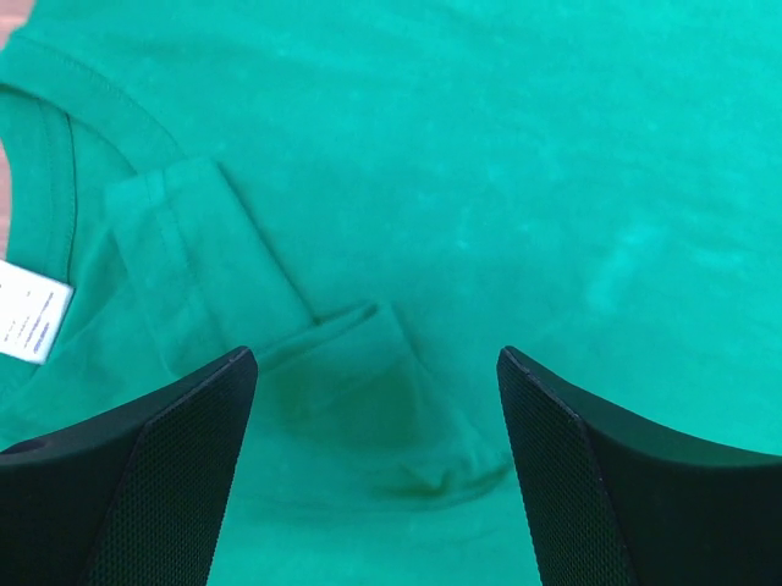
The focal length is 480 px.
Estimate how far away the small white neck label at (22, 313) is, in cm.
18.1
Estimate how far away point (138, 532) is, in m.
0.08
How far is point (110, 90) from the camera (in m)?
0.19
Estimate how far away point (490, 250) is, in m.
0.19
